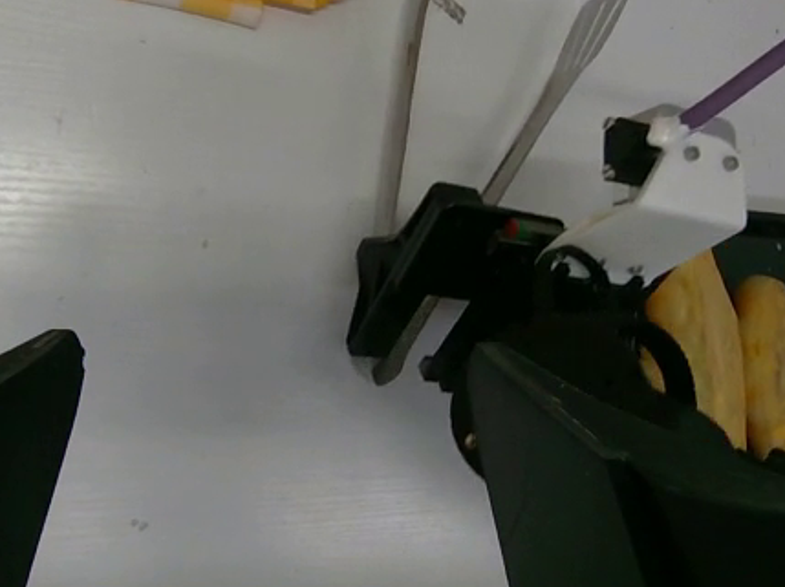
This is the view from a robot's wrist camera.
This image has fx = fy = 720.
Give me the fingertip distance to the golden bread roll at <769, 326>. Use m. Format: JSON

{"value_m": 0.435}

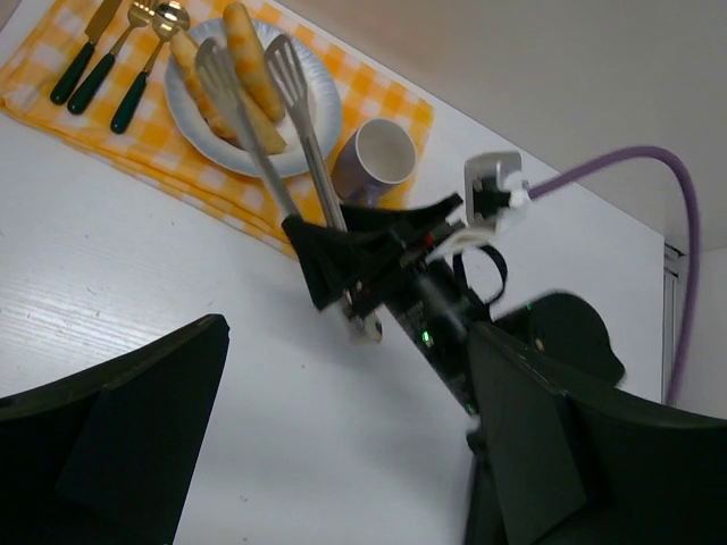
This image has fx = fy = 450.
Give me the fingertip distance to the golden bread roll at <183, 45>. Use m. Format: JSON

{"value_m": 0.432}

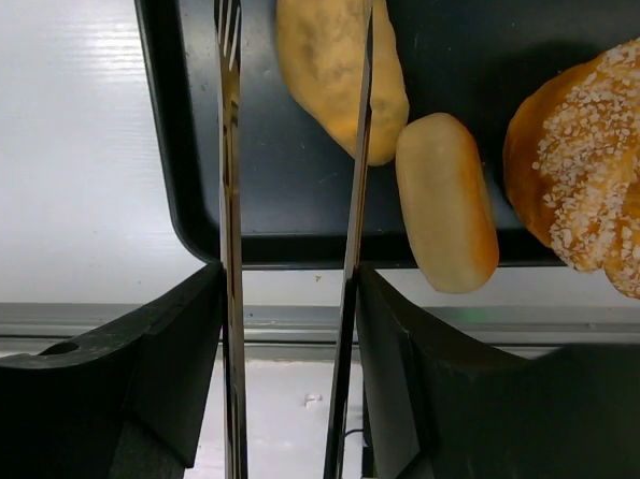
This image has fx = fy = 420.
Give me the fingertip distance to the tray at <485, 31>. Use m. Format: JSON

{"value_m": 0.190}

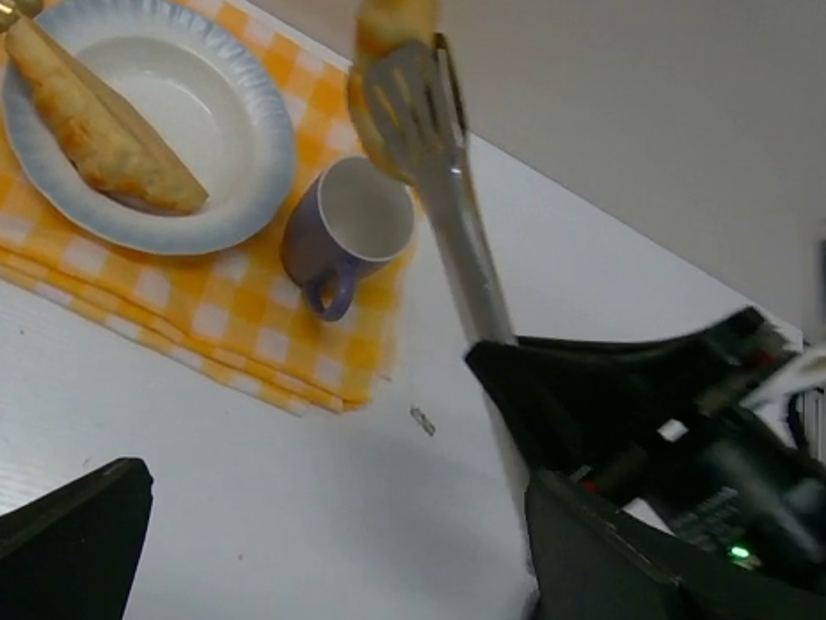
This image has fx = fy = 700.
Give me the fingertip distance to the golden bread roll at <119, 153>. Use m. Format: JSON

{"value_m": 0.380}

